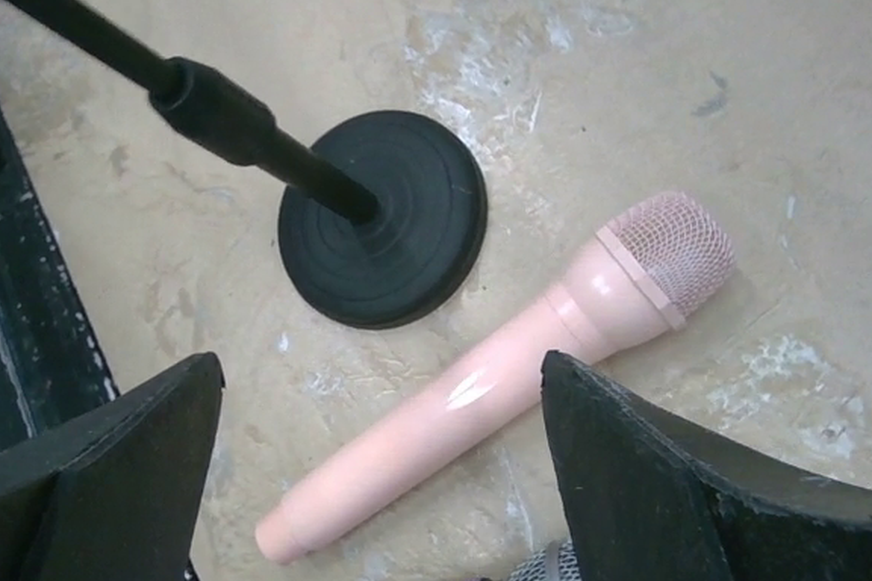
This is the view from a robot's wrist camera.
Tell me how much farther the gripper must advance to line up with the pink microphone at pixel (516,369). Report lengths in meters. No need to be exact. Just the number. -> 0.07
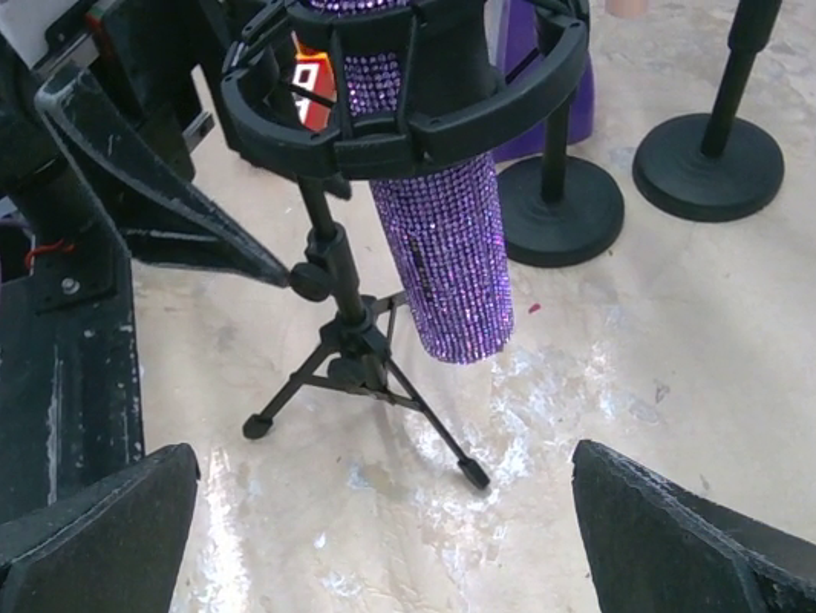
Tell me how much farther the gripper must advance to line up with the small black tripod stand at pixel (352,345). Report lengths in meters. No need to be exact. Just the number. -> 0.19
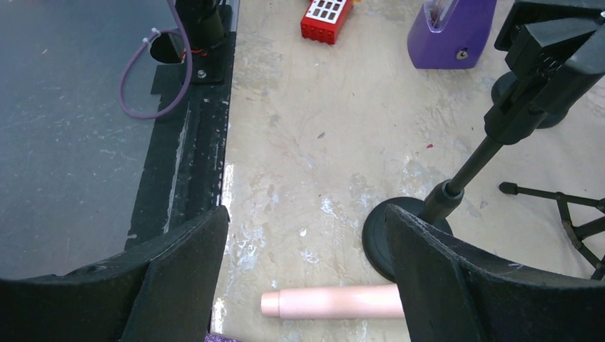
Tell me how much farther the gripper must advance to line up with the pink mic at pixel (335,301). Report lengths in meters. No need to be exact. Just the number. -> 0.04
